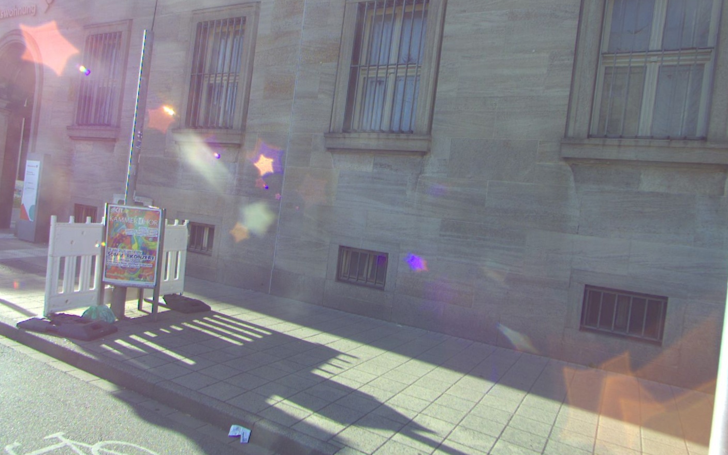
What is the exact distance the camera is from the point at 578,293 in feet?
20.8

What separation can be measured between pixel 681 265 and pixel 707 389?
1.26 m

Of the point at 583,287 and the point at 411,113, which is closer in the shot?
the point at 583,287

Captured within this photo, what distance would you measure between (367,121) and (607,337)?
4314 millimetres

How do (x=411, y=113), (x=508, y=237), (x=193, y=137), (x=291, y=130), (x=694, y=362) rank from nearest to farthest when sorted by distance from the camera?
(x=694, y=362) → (x=508, y=237) → (x=411, y=113) → (x=291, y=130) → (x=193, y=137)

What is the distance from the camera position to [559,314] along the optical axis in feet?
21.0

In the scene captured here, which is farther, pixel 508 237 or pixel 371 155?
pixel 371 155

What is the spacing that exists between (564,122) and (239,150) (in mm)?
5082

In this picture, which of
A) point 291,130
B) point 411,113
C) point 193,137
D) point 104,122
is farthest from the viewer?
point 104,122

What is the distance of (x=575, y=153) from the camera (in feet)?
20.9

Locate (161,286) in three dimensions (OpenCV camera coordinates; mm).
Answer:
(-2361, 658, 5754)

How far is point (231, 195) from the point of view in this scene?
8.74m

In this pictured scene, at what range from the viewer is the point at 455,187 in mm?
7055

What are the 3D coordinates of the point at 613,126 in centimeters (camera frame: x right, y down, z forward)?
(303, -119, 655)

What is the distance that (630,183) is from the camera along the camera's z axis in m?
6.18

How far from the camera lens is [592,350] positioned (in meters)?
6.24

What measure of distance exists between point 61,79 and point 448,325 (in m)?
10.1

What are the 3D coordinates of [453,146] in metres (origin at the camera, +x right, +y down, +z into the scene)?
(1.20, -1.06, 7.10)

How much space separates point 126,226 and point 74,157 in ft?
21.6

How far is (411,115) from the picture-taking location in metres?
7.37

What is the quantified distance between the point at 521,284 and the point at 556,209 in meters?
1.00

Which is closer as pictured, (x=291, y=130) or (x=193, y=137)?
(x=291, y=130)

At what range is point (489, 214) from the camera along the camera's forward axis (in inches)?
270
